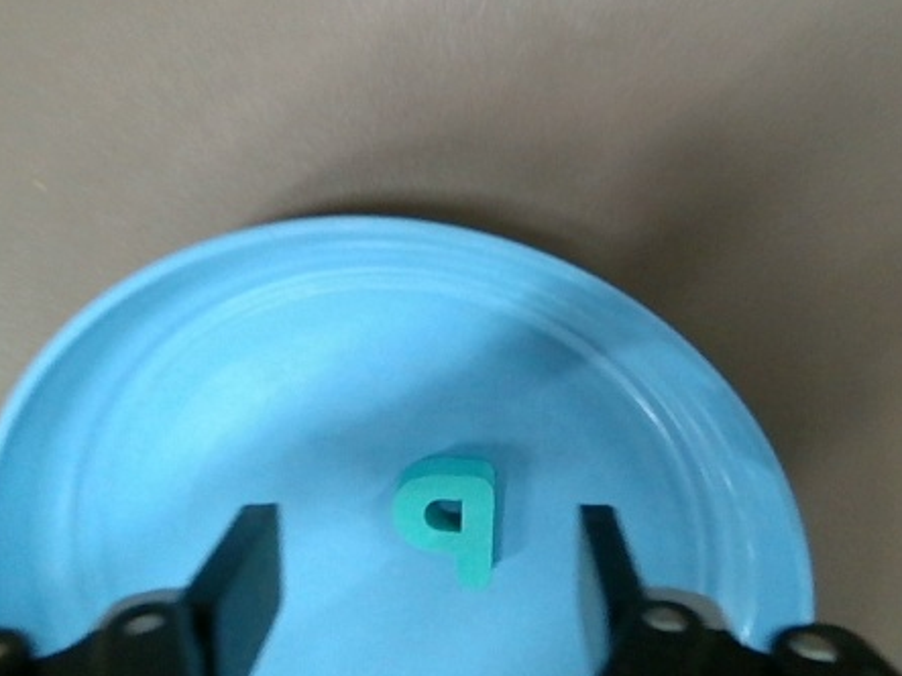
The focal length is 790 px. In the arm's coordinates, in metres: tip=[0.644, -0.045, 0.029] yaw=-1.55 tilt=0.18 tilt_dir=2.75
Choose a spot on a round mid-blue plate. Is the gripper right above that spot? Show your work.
Round mid-blue plate: at (292, 361)
Spot straight below the gripper: (441, 477)
Gap right in the picture ≈ -0.036 m
Gap up in the picture ≈ 0.026 m
Picture right, in the arm's axes = (cos(yaw), sin(yaw)) = (cos(-1.55), sin(-1.55)) = (0.021, -1.000)
Picture up, in the arm's axes = (-sin(yaw), cos(yaw)) = (1.000, 0.021)
Move = gap right · picture right + gap up · picture up = -0.036 · (0.021, -1.000) + 0.026 · (1.000, 0.021) = (0.025, 0.037) m
Goal = tip + move = (0.644, -0.045) + (0.025, 0.037) = (0.669, -0.008) m
Distance to move = √(0.025² + 0.037²) = 0.045 m
Lined up (within 0.02 m)? 0.045 ≥ 0.02, so no
